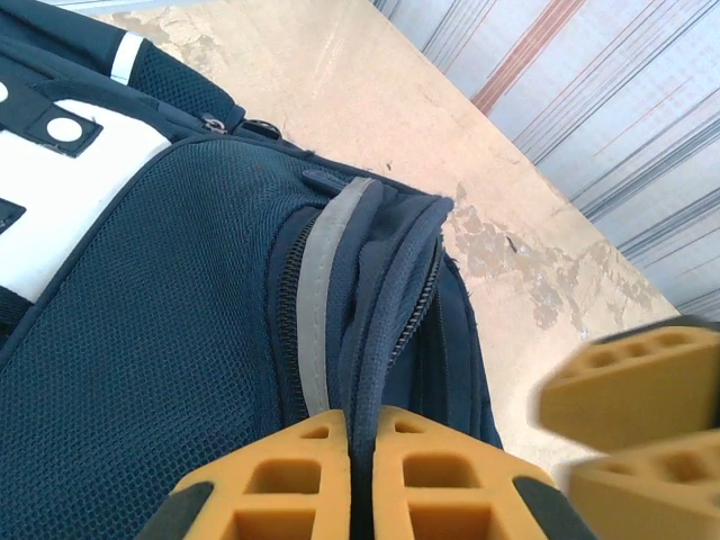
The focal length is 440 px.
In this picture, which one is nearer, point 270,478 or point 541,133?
point 270,478

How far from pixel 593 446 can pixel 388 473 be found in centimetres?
13.3

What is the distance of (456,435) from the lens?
7.6cm

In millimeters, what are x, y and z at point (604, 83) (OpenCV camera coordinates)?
(312, -229, 543)

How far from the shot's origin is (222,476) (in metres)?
0.07

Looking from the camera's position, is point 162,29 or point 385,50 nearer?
point 162,29

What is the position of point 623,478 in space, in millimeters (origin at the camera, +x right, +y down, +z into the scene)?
(70, 55, 113)

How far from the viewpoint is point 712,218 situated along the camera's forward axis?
0.55 m

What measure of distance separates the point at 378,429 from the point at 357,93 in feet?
1.50

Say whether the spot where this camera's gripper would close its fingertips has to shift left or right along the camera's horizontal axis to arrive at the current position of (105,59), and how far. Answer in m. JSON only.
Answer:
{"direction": "left", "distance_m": 0.156}

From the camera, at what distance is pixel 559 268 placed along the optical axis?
0.49 m

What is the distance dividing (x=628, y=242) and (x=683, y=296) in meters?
0.11

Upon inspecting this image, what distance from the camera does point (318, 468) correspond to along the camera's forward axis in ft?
0.23

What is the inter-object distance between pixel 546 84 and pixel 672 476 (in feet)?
1.91

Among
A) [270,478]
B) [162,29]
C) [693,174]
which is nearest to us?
[270,478]

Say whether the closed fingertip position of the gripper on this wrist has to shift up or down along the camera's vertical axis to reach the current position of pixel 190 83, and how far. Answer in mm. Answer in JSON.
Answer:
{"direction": "up", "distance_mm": 156}

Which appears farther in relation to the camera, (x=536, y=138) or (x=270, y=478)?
(x=536, y=138)

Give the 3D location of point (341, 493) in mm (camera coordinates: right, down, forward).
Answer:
(-2, 32, 61)

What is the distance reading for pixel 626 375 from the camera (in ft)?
0.51

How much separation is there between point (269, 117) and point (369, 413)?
0.37m

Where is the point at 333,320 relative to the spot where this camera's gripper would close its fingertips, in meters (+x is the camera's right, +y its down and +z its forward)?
(-0.006, -0.021, 0.017)

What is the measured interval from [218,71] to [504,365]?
0.37 meters

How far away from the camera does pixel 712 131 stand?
1.651 feet

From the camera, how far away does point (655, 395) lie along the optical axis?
6.08 inches

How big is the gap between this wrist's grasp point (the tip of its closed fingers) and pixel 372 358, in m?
0.02

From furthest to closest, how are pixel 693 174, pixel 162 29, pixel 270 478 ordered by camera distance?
pixel 693 174, pixel 162 29, pixel 270 478

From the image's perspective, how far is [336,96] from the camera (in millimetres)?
462
